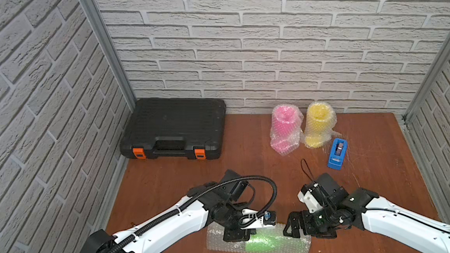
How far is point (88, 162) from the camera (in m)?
0.91
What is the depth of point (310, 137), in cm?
112.7
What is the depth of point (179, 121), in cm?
110.4
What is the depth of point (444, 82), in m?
1.04
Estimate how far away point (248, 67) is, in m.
1.08
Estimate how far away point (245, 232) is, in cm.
71.9
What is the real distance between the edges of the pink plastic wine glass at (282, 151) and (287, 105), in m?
0.18
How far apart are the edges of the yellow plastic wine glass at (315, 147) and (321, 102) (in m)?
0.18
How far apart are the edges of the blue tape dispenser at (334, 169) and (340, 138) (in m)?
0.12
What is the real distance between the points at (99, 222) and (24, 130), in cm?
43.7
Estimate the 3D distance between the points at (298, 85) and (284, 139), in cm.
23.9
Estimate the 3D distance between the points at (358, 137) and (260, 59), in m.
0.51
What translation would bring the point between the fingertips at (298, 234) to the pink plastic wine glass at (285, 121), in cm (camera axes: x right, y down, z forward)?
-2.1, -34.2, 15.6
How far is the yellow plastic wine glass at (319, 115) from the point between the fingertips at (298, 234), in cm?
44.9
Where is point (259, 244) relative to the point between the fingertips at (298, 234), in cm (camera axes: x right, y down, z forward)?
-11.3, 2.5, -0.9
